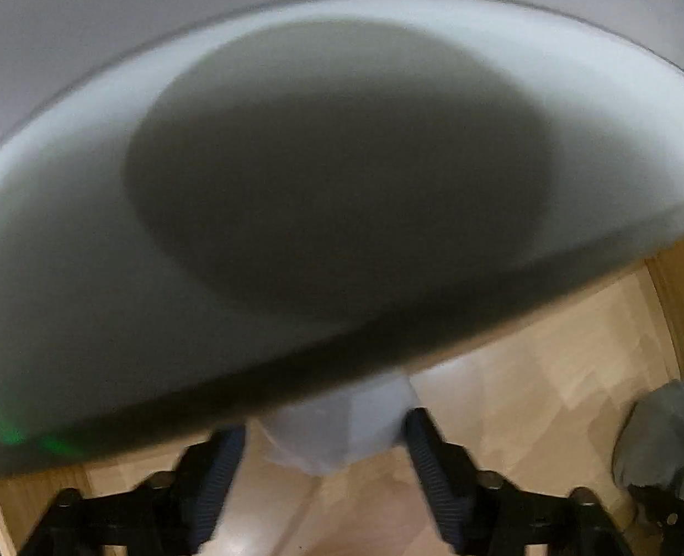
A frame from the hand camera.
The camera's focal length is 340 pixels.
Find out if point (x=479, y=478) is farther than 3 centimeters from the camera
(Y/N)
Y

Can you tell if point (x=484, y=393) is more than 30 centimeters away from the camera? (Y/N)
N

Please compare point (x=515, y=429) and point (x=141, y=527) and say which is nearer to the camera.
Point (x=141, y=527)

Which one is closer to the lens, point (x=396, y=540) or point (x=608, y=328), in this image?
Point (x=396, y=540)

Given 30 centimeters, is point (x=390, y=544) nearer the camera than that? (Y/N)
Y

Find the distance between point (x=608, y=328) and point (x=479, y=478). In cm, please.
About 14.7 centimeters

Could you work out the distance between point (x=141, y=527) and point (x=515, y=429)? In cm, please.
About 15.4 centimeters

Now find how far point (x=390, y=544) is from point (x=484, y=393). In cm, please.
About 8.2 centimeters

